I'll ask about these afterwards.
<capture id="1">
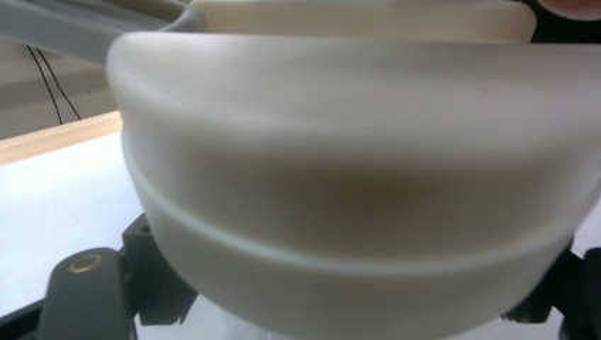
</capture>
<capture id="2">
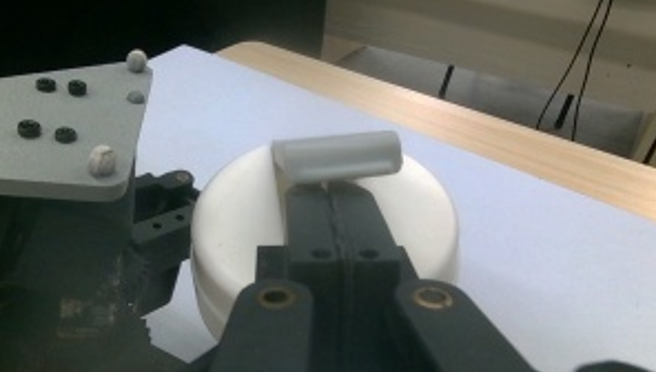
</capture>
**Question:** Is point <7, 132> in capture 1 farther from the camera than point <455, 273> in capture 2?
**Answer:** yes

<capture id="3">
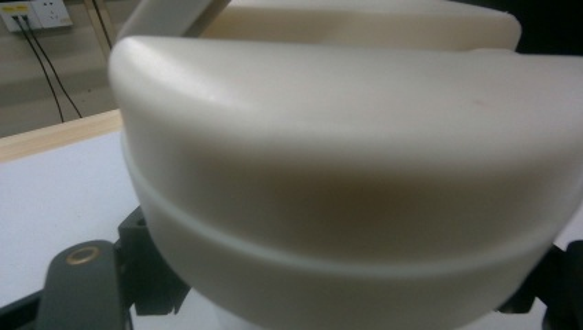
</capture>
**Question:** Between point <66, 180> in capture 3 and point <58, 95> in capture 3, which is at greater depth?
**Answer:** point <58, 95> in capture 3

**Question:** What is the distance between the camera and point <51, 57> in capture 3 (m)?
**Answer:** 1.027 m

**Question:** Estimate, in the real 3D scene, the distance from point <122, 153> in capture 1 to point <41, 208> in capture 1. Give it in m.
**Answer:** 0.063 m

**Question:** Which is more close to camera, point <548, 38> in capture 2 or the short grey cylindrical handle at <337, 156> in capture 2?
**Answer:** the short grey cylindrical handle at <337, 156> in capture 2

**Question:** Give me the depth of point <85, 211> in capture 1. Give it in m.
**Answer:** 0.182 m

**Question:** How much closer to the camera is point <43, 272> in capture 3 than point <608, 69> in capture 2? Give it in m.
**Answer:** 1.147 m

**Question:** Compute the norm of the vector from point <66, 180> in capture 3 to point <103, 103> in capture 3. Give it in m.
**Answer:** 1.204 m

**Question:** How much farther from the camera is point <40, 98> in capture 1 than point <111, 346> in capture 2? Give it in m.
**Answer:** 0.923 m

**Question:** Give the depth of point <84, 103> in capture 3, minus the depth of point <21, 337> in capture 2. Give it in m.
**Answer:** 1.050 m

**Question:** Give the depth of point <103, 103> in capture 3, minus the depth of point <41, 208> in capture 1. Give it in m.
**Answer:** 1.024 m

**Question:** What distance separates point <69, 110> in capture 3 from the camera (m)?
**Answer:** 1.118 m

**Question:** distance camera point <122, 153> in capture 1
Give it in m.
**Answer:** 0.232 m

